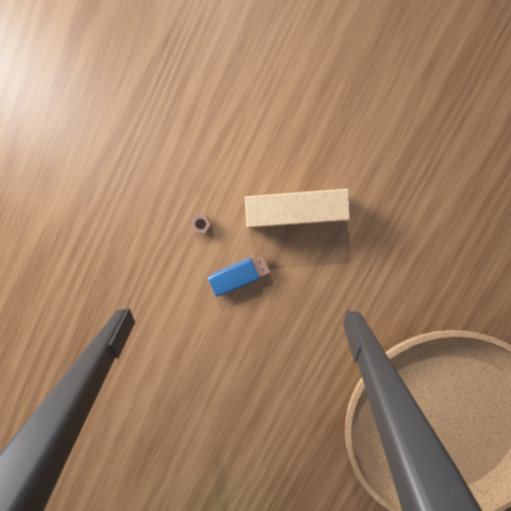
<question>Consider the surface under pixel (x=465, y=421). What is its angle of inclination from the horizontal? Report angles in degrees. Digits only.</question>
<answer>0</answer>
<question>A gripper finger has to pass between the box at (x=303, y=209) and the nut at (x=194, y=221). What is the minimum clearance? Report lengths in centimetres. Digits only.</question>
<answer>2.8</answer>
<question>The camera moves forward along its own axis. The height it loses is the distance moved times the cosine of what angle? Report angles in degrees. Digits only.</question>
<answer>6</answer>
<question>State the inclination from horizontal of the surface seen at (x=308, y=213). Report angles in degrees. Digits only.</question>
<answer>0</answer>
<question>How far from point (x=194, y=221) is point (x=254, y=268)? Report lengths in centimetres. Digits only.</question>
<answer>5.6</answer>
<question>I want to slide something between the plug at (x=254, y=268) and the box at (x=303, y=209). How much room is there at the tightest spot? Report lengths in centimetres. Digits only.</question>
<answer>2.1</answer>
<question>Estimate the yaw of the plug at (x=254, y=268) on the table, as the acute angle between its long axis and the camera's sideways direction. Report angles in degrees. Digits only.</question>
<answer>23</answer>
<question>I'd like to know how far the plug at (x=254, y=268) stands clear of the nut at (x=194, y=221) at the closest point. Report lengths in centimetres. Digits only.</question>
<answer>3.0</answer>
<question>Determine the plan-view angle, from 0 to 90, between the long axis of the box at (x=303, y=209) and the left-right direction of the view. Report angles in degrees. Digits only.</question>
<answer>4</answer>
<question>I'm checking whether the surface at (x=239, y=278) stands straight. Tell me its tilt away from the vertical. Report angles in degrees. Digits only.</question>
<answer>90</answer>
